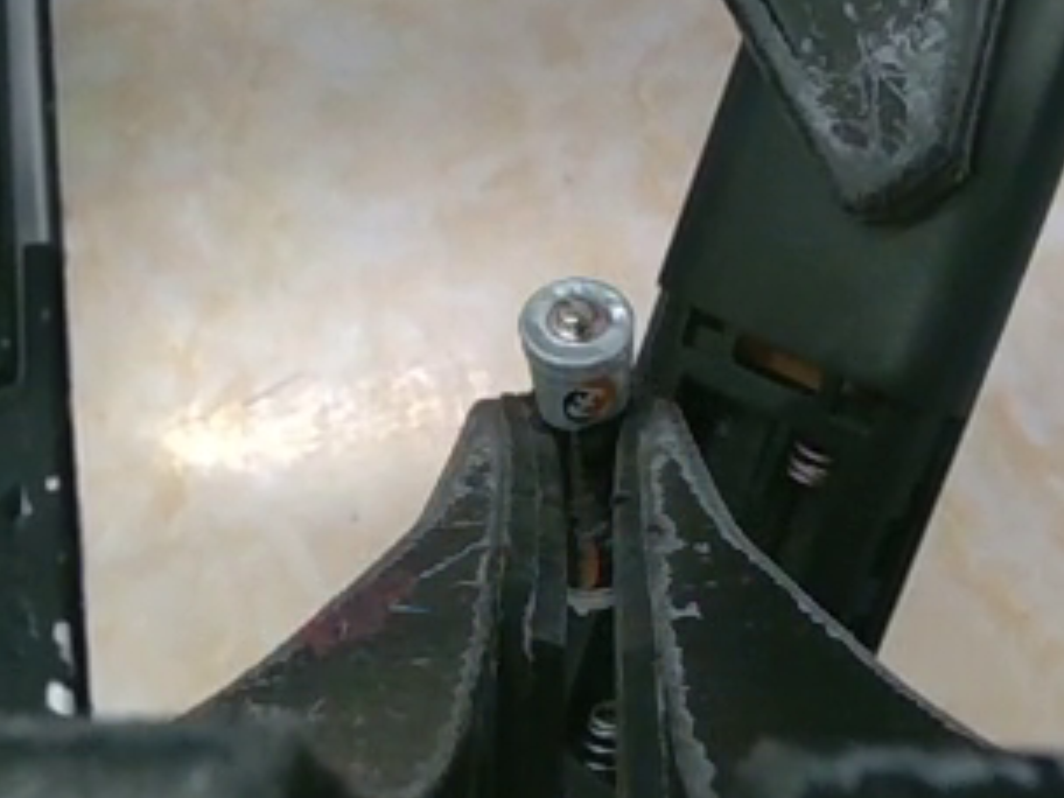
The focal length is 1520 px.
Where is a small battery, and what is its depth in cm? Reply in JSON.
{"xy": [572, 327], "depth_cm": 13.4}
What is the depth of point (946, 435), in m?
0.155
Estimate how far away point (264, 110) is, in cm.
50.7
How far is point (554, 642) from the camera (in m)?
0.095
